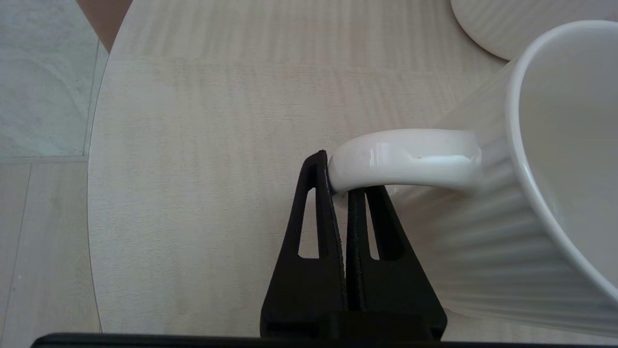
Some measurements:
The wider ribbed white mug located at (555,168) sits 150 millimeters from the camera.
The camera is separated from the round pale-wood table located at (192,145) by 158 millimeters.
The segment joining the point at (540,144) and the point at (254,302) has a length of 148 millimeters.
The depth of the point at (540,144) is 142 millimeters.
The 3D distance between the point at (240,304) and the round pale-wood table located at (192,145) comes to 80 millimeters.
Between the point at (164,131) and the point at (52,314), the nearer to the camera turns out to be the point at (164,131).
